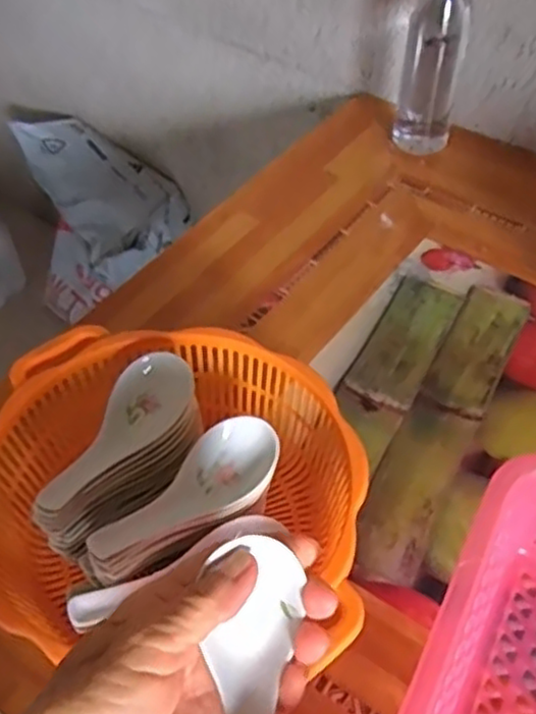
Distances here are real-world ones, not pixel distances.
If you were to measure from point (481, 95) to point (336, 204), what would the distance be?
0.195 m

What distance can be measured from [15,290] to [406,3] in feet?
2.932

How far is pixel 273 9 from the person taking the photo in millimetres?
832

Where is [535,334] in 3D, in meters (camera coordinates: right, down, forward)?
(0.215, -0.018, 0.570)

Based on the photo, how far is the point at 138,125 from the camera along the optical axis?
1121mm

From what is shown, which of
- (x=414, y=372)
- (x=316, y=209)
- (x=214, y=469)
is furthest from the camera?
(x=316, y=209)

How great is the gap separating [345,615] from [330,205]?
0.433 metres

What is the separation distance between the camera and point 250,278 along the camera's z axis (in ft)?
2.042

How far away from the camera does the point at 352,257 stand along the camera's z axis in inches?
25.02

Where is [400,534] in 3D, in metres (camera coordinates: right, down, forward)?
(0.087, 0.116, 0.461)

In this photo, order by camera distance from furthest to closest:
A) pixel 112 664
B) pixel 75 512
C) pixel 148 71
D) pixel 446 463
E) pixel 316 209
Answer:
1. pixel 148 71
2. pixel 316 209
3. pixel 446 463
4. pixel 75 512
5. pixel 112 664

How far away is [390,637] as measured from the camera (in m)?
0.414

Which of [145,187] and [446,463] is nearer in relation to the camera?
[446,463]

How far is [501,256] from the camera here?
2.086 feet

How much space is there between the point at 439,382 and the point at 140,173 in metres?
0.735

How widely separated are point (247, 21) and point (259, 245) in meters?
0.363

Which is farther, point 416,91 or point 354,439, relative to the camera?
point 416,91

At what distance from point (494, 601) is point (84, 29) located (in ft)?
3.317

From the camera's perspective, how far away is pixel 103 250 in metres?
1.071

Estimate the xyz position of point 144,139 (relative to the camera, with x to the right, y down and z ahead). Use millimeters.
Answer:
(-189, -333, 1127)

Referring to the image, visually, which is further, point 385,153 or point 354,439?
point 385,153

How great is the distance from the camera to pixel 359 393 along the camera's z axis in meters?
0.536

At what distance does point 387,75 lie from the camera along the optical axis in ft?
2.574
